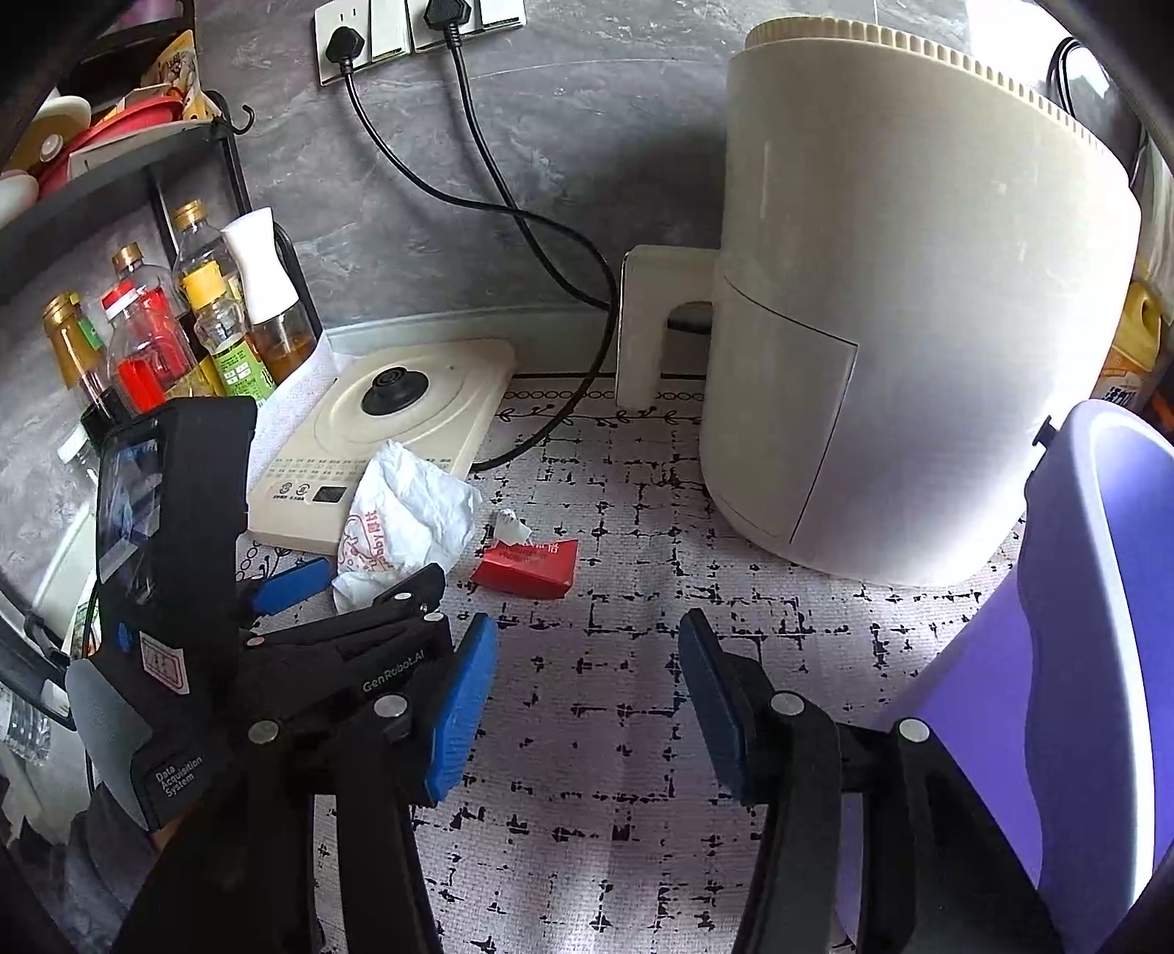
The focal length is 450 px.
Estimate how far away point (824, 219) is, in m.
0.111
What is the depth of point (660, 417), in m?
0.325
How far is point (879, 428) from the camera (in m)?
0.144
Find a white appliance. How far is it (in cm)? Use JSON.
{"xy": [915, 282], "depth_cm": 10.2}
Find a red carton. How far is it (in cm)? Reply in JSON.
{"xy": [523, 571], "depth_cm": 20.9}
